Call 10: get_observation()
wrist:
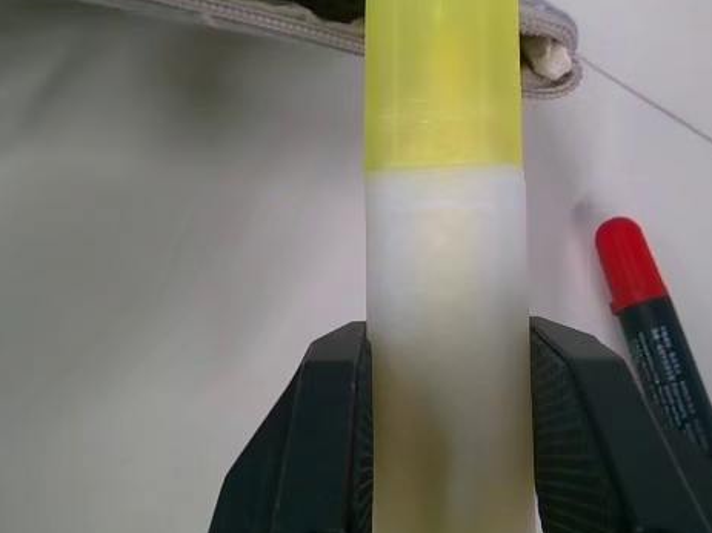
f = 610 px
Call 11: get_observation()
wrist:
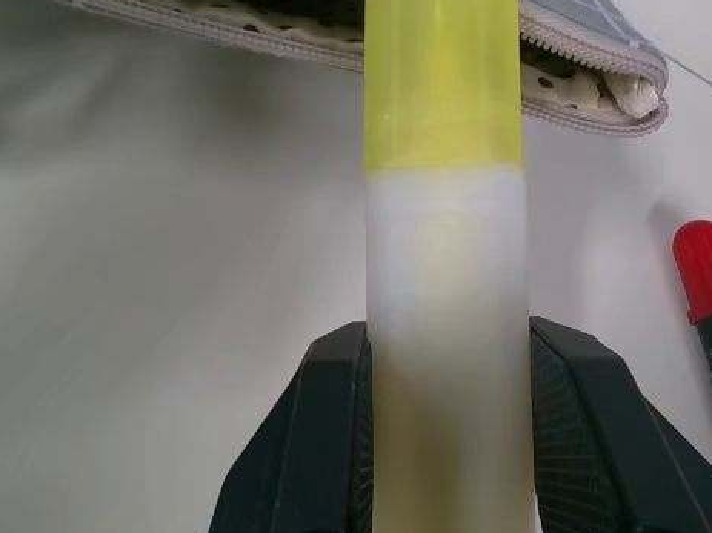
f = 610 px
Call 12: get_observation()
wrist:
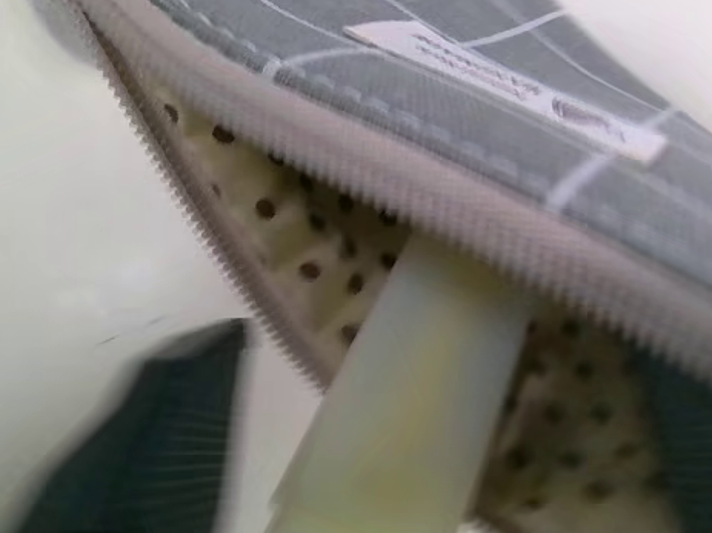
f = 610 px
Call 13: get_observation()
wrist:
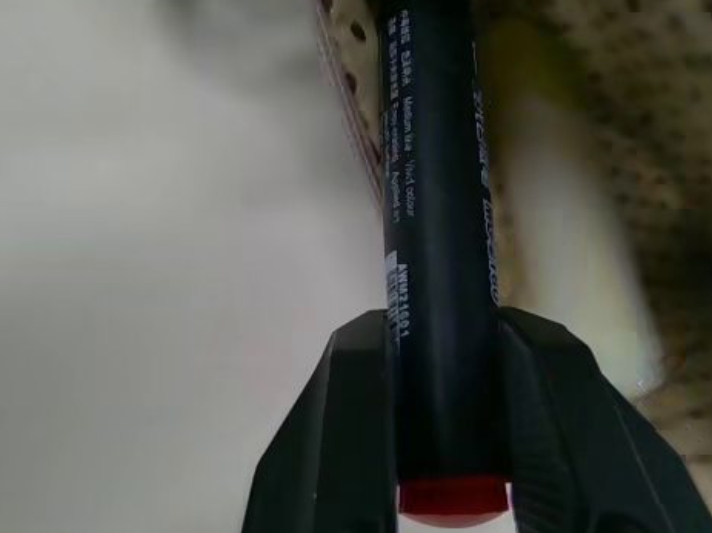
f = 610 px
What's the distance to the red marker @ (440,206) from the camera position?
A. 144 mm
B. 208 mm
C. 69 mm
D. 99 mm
D
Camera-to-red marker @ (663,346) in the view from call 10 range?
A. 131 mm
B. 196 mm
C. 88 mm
B
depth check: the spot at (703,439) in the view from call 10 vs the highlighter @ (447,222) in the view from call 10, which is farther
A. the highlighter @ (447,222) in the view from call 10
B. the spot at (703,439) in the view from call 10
B
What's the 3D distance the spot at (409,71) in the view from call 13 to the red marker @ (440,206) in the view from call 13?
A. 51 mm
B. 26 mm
B
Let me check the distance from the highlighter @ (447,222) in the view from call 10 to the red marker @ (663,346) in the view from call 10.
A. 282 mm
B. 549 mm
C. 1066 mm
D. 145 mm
D
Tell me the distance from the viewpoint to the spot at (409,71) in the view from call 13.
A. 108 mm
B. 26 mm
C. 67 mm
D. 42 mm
A
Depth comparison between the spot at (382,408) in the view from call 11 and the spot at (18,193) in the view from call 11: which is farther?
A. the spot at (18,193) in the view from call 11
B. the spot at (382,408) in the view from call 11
A
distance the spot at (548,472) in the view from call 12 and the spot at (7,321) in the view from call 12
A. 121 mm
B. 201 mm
A
